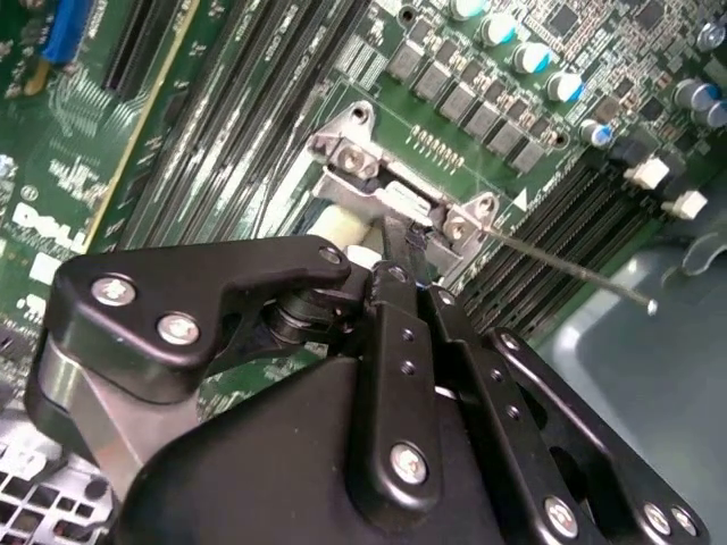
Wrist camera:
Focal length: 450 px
[request] how about the spot at pixel (64, 243), is it farther than 300 mm from the camera
[reply] No
[request] What is the depth value of the spot at pixel (134, 193), in mm? Just the number.
[reply] 146
[request] Where along the depth axis is the spot at pixel (362, 521), counting from the camera, in mm? Just the number.
[reply] 59
[request] Can you tell me which is farther away, the spot at pixel (541, 304) or the spot at pixel (666, 422)?
[reply] spot at pixel (541, 304)
[request] What's the distance to the spot at pixel (701, 133) from the camera position, in mm? Just the number.
[reply] 154
